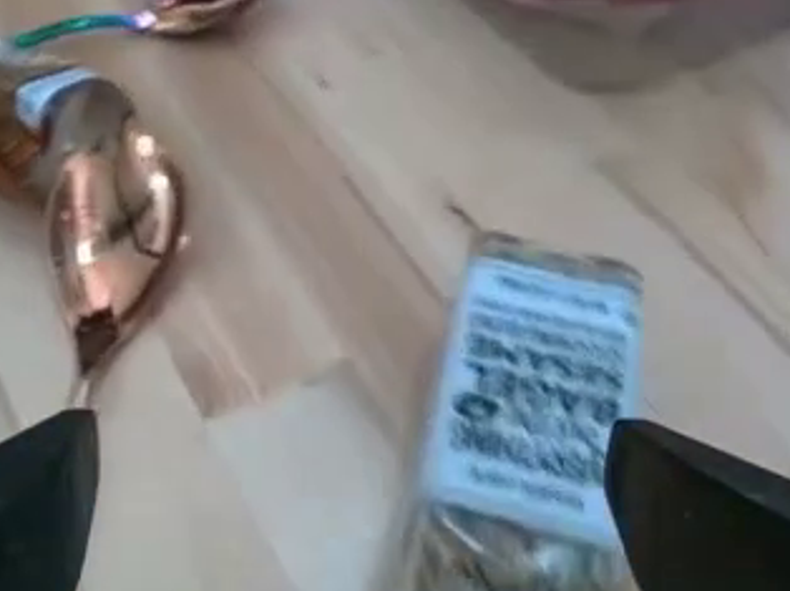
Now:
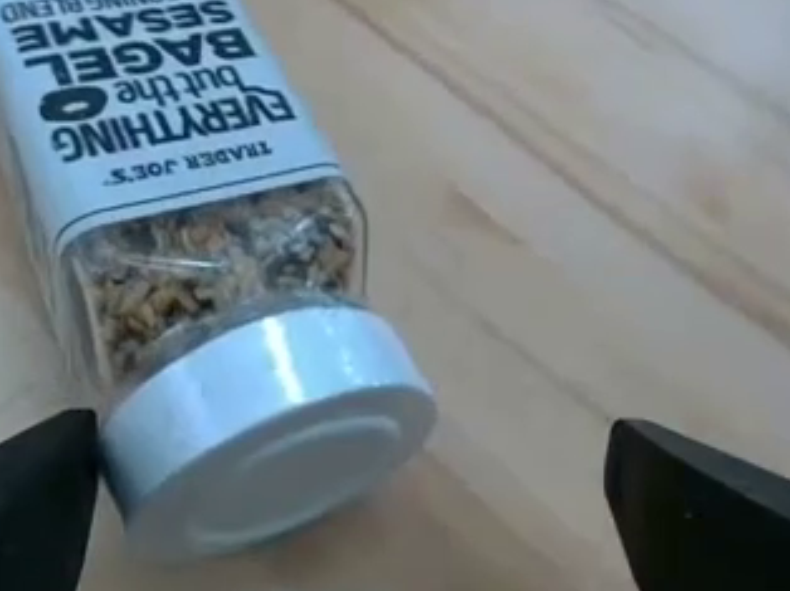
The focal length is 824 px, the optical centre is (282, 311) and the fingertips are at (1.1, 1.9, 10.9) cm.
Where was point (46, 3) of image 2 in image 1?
[500, 322]
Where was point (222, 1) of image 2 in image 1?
[620, 372]
